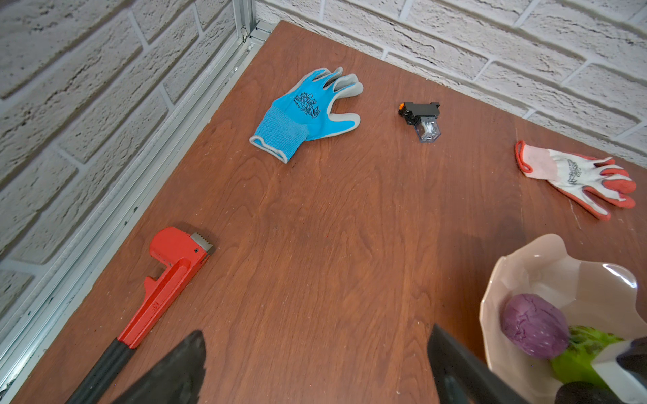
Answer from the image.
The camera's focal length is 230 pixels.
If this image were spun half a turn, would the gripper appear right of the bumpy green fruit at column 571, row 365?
yes
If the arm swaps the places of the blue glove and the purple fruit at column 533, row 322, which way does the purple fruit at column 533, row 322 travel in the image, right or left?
left
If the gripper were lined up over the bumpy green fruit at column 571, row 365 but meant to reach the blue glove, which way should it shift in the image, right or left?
left
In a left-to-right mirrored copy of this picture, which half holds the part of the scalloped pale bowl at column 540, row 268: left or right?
left
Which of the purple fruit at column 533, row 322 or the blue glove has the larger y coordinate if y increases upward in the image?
the blue glove
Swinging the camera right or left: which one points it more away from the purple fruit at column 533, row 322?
left
